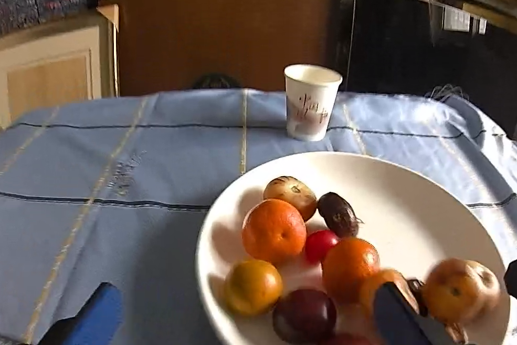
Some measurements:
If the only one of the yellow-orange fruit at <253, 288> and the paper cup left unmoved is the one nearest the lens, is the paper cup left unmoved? no
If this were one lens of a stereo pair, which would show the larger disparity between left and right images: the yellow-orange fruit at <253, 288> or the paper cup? the yellow-orange fruit
